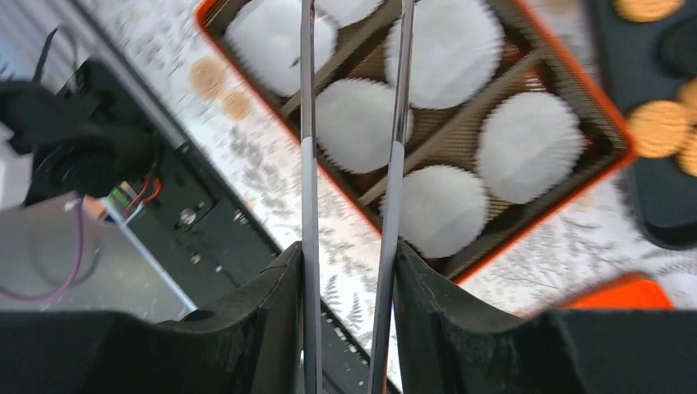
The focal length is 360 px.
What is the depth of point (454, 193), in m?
0.340
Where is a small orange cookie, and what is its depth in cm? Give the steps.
Position in the image: (659, 125)
Endpoints: (654, 101), (665, 156)
Size in pixels = √((665 − 654)² + (156 − 101)²) = 56 px
Real size ≈ 4.9 cm
Distance = focal length × real size ÷ size in pixels = 360 × 4.9 ÷ 56 = 31.5 cm
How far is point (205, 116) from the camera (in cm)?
36.8
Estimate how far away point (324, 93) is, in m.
0.321
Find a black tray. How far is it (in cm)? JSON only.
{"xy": [639, 81], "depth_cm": 30.4}
